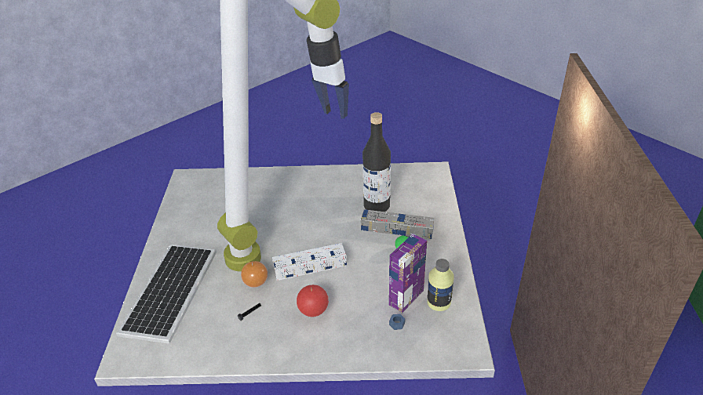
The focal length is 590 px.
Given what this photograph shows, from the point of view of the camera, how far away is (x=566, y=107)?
1.690m

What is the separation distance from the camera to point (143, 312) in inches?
55.66

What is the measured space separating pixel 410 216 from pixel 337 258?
0.805 ft

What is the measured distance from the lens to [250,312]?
141.4 centimetres

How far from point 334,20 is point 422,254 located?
1.845 feet

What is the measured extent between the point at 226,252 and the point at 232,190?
21.2 centimetres

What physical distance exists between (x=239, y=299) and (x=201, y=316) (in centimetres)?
9.8

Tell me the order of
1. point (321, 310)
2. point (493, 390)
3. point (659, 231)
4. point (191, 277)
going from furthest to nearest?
point (493, 390)
point (191, 277)
point (321, 310)
point (659, 231)

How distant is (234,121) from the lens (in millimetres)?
1300

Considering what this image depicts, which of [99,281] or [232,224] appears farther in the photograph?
[99,281]

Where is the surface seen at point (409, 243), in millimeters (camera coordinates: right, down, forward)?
(131, 104, 1346)

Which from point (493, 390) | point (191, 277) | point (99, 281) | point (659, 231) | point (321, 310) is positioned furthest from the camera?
point (99, 281)

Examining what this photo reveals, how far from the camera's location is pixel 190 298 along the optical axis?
56.94 inches

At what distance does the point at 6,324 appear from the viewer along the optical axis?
252.8cm

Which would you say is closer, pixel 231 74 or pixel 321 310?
pixel 231 74

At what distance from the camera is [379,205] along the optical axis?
5.486ft

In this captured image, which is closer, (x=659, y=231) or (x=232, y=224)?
(x=659, y=231)

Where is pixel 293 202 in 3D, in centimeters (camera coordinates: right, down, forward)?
(-16.9, 1.5, 174.0)

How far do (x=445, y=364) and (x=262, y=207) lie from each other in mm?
718

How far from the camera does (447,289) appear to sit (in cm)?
136.5

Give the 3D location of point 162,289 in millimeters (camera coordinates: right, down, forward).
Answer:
(-466, 228, 1469)

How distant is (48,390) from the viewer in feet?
7.452

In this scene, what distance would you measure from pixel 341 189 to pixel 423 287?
461 mm
